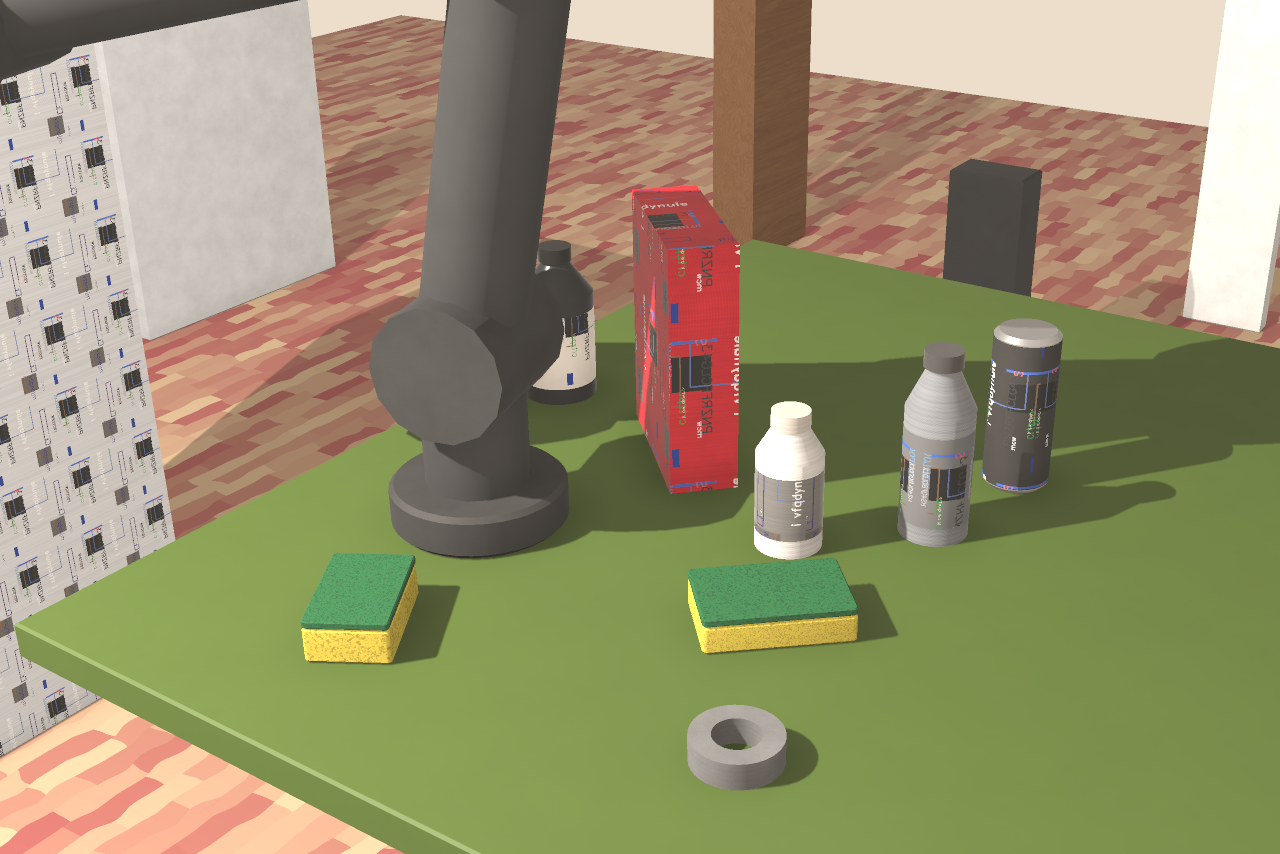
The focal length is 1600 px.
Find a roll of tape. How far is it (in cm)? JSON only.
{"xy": [736, 762], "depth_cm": 95.7}
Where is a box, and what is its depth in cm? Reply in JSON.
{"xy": [686, 337], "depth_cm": 124.8}
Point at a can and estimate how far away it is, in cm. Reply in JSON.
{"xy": [1021, 404], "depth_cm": 125.8}
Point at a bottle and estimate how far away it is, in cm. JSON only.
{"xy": [938, 451], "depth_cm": 118.6}
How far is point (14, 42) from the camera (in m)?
1.11
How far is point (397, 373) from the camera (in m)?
1.18
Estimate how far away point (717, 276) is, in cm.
123.1
